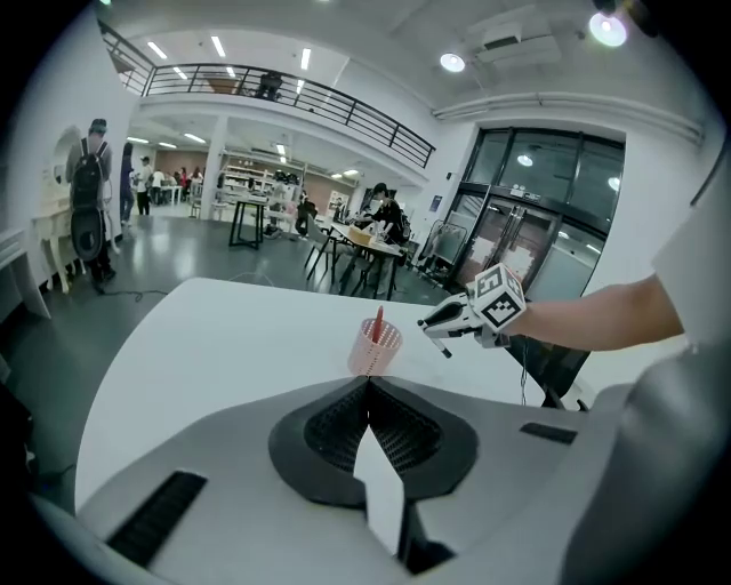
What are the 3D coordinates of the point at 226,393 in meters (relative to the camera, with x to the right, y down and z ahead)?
(-0.216, 0.157, 0.201)

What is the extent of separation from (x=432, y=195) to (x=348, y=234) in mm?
3882

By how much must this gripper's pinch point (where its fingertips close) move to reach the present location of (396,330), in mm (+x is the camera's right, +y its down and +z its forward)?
(54, 28, 242)

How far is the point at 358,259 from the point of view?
6.977 ft

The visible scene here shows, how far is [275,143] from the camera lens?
370.9 cm

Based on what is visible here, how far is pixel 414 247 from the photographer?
4844mm

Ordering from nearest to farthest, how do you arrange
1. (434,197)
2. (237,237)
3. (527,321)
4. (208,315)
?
(527,321), (208,315), (237,237), (434,197)

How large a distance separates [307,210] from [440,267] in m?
3.684

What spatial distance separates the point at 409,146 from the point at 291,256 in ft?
14.534

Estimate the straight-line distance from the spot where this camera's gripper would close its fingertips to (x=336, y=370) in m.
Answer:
0.250

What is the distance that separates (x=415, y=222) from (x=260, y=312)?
206.70 inches

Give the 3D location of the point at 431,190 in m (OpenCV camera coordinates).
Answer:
(1.846, -2.921, 4.402)

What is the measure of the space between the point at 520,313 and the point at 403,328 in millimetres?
356

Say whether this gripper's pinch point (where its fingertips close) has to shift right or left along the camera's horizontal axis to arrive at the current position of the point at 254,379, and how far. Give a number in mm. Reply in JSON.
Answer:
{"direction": "left", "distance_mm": 197}

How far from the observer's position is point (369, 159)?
3.797 m

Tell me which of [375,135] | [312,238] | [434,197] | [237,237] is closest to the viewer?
[312,238]

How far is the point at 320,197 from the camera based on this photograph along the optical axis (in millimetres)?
5504

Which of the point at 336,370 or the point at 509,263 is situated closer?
the point at 336,370

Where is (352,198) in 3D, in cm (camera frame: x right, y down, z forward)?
(-55.2, -356.7, 612.3)

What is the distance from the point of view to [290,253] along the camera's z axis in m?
2.862

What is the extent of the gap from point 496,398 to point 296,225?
4806mm

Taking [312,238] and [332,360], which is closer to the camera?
[332,360]

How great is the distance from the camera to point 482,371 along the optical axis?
46.5 cm

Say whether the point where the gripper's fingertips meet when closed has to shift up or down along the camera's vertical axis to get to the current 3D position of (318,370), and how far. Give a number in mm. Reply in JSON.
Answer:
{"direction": "down", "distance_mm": 99}

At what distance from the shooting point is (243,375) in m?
0.241

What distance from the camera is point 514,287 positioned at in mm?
232

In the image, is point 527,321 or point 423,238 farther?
point 423,238
